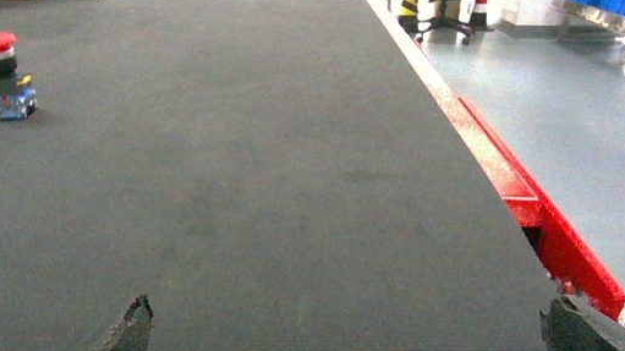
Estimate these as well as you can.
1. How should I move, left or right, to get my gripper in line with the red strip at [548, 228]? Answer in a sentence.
With respect to the fingers, the red strip at [548, 228] is located on the right.
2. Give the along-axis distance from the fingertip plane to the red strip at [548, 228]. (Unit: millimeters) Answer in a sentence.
The red strip at [548, 228] lies ahead of the gripper tips, along the gripper axis, by 231 mm.
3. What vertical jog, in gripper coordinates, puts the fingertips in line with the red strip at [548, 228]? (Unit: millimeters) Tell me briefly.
Move the gripper 130 mm down.
